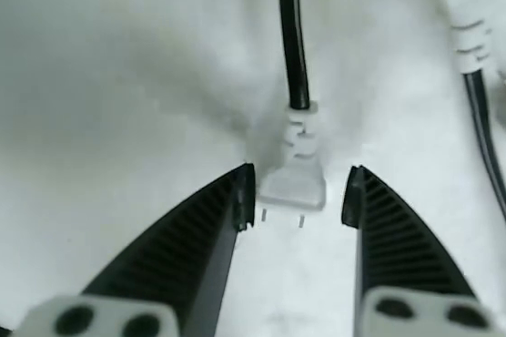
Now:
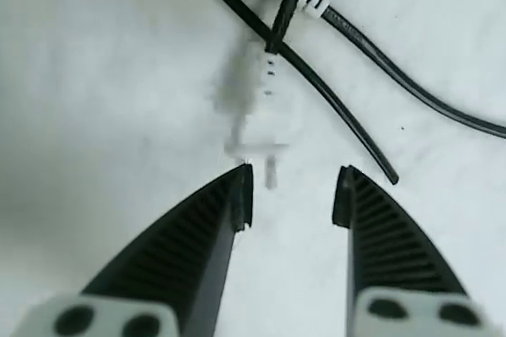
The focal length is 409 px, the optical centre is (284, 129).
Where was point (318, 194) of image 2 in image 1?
hidden
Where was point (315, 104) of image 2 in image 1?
[499, 248]
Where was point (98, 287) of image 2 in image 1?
on the gripper
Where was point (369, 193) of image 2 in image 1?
on the gripper
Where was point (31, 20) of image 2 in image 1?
[239, 82]
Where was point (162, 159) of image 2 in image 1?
[306, 247]
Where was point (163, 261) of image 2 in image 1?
on the gripper
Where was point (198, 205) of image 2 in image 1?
on the gripper
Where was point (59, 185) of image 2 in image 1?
hidden
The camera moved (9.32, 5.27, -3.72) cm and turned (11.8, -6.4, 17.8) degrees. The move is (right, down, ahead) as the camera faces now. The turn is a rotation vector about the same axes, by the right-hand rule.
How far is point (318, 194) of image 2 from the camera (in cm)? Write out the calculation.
Same point in image 1: hidden, so can't triangulate
Estimated depth ≈ 18.1 cm
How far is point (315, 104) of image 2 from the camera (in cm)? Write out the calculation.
Same point in image 1: (499, 248)
Lens distortion: small
Without the rotation = (499, 248) rotated by (-11.8, 6.4, -17.8) degrees = (624, 265)
Parallax in x = 624 - 315 = 309 px
Pixels from centre = 624 - 284 = 340 px
Depth = (focal length × move right - pixels from centre × move ahead) / parallax = (409 × 9.32 - 340 × (-3.72)) / 309 = (3811.88 - (-1264.8)) / 309 = 5076.68 / 309 = 16.4 cm
